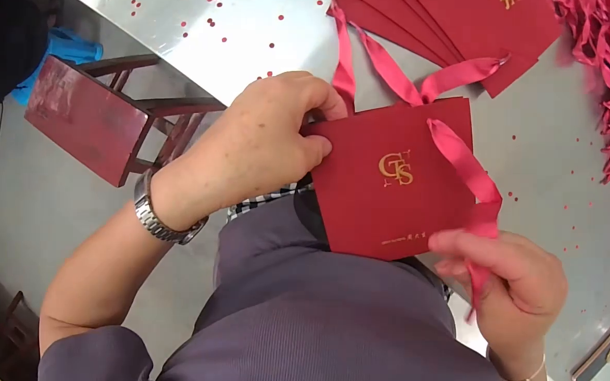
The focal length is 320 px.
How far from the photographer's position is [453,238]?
0.153 m

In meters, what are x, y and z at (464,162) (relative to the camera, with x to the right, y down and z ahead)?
(0.120, -0.024, 0.221)

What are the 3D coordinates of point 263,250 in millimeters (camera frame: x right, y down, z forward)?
(-44, 62, 326)

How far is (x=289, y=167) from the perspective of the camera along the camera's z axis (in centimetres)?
19.7

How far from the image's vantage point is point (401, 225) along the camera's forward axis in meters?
0.274

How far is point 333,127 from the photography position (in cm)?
25.3

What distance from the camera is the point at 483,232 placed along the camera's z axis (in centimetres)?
15.8

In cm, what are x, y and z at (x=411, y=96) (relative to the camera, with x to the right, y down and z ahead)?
(8.6, -8.1, 24.7)

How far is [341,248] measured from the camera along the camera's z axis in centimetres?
28.4

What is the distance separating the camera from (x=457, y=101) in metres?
0.228

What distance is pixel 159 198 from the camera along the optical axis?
0.597 ft

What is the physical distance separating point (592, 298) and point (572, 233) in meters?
0.156

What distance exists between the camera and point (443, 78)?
0.770ft

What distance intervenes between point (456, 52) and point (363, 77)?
8.6 centimetres
